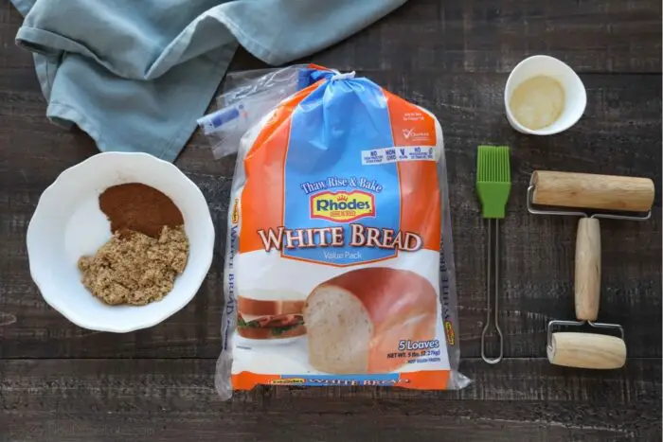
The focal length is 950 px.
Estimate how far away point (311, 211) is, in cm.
87.3
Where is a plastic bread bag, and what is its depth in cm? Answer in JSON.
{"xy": [341, 247], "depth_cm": 86.7}
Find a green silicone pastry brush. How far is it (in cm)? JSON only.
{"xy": [493, 212], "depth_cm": 93.0}
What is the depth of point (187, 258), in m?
0.897
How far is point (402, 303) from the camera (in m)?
0.873
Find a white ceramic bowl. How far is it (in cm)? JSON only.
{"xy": [90, 230], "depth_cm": 90.9}
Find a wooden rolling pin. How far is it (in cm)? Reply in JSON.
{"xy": [590, 257], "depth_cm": 91.1}
